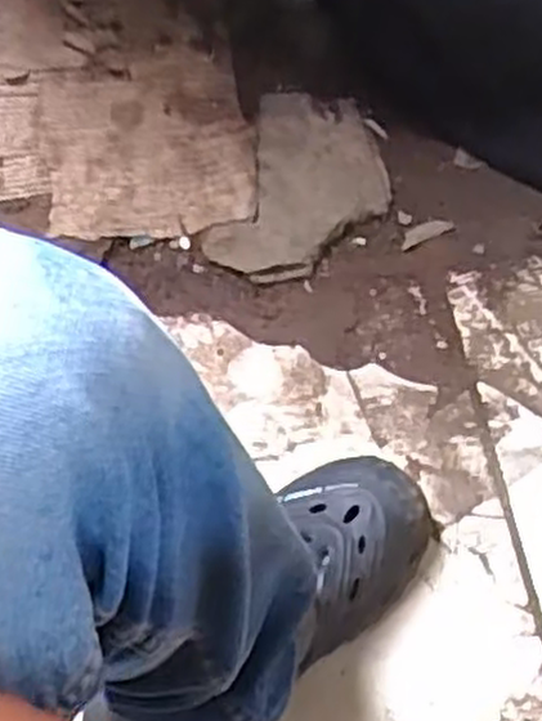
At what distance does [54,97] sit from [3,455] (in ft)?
2.433

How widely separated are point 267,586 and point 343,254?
1.343 ft

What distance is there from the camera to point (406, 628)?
2.224 ft

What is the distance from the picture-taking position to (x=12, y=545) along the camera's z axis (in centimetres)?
27.2

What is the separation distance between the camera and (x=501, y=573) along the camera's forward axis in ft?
2.284

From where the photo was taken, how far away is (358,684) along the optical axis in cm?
66.8

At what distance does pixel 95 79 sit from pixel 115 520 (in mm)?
736

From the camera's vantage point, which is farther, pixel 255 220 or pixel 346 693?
pixel 255 220

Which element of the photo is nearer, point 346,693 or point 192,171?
point 346,693

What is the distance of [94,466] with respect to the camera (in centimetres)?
27.9

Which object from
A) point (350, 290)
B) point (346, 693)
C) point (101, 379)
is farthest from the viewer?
point (350, 290)

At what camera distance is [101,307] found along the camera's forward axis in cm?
29.7

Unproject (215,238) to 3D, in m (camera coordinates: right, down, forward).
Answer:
(-0.048, -0.109, 0.856)

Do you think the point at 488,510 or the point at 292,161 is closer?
the point at 488,510

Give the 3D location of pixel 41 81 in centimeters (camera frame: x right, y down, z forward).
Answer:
(-21.6, -26.6, 93.5)

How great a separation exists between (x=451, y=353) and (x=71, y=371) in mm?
569

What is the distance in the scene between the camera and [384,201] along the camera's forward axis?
0.863m

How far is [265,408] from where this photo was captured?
79.1 centimetres

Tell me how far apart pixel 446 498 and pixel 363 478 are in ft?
0.282

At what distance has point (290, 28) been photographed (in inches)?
38.86

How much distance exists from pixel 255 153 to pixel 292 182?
0.050 metres

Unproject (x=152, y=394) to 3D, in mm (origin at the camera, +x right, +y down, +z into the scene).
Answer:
(-38, 11, 312)

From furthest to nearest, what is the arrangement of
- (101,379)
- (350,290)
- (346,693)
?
1. (350,290)
2. (346,693)
3. (101,379)
